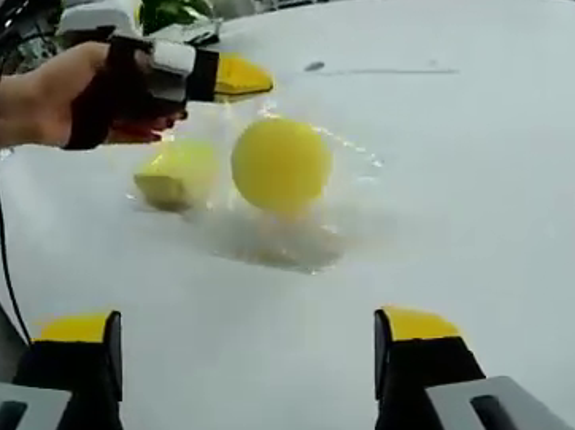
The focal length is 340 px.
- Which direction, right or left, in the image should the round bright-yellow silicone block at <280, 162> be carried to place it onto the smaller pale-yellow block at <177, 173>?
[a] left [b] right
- a
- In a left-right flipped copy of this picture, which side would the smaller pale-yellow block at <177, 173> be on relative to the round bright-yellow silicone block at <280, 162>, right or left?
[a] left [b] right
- b
